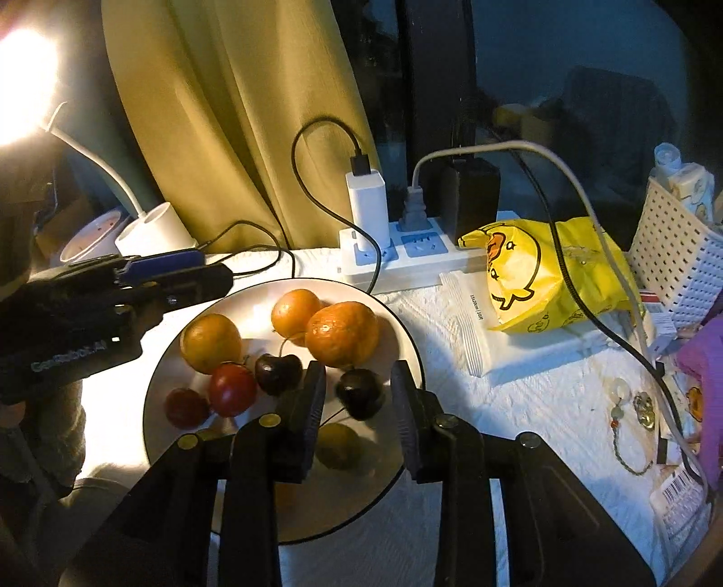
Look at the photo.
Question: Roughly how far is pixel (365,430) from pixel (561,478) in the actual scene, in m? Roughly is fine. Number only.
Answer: 0.10

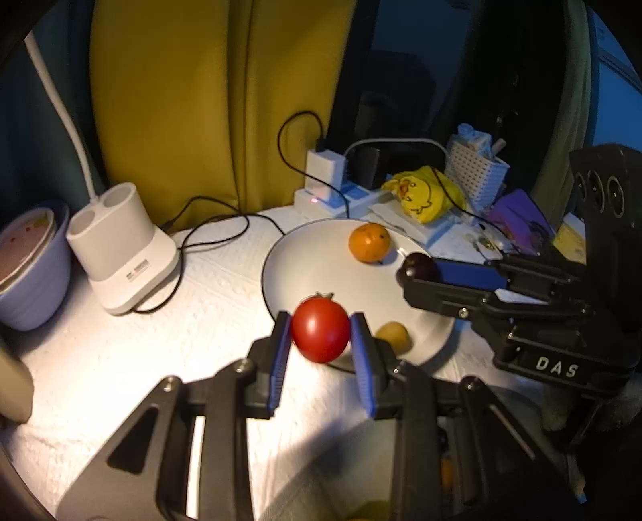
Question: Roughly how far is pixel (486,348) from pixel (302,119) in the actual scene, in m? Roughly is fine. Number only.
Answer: 0.32

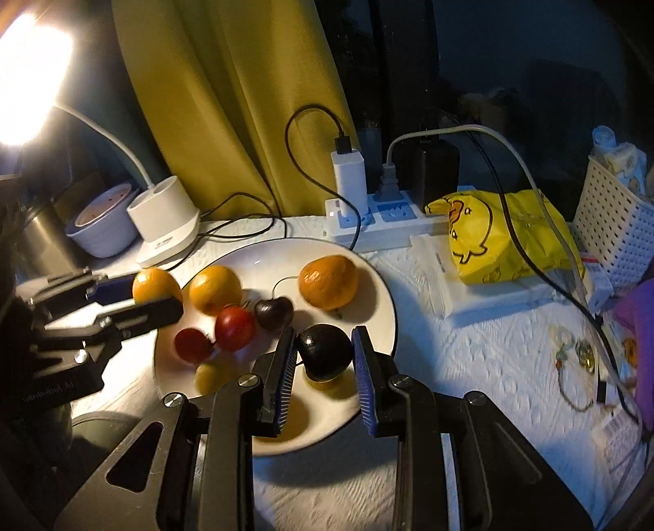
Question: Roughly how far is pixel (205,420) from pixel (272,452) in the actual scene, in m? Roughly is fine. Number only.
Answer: 0.06

